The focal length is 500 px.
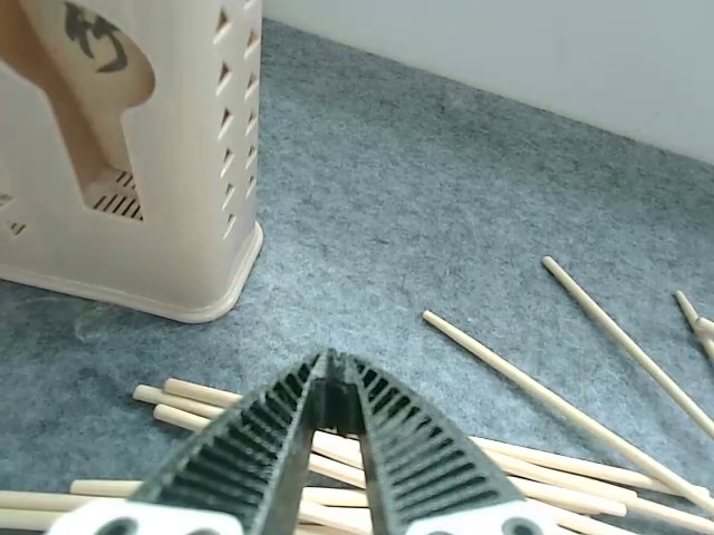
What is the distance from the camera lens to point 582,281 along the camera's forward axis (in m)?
0.286

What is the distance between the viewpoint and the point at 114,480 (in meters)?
0.171

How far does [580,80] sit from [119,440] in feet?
1.299

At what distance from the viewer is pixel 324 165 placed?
12.48 inches

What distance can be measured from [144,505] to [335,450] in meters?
0.121

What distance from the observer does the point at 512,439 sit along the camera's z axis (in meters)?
0.212

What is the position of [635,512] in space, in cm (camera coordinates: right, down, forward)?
(10.5, 9.6, 19.9)

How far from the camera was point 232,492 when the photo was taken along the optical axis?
80 mm

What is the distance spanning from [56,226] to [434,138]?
0.247 meters

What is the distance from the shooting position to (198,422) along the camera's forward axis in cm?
18.7

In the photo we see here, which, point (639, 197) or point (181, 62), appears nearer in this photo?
point (181, 62)

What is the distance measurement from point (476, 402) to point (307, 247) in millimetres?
115

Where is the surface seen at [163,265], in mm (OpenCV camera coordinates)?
(-83, -1, 203)

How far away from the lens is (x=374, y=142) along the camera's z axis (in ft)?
1.130

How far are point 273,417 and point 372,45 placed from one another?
406mm

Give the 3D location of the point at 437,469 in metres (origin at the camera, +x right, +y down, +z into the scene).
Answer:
(0.011, 0.034, 0.085)

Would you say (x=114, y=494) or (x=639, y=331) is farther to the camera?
(x=639, y=331)

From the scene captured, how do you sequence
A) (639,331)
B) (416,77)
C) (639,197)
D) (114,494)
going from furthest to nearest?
(416,77) > (639,197) > (639,331) > (114,494)

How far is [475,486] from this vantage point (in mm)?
81

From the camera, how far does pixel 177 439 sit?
188 mm

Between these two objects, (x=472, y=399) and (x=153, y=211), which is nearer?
(x=153, y=211)

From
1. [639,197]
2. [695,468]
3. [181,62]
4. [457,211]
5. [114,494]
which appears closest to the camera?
[181,62]

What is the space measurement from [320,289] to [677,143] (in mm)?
333
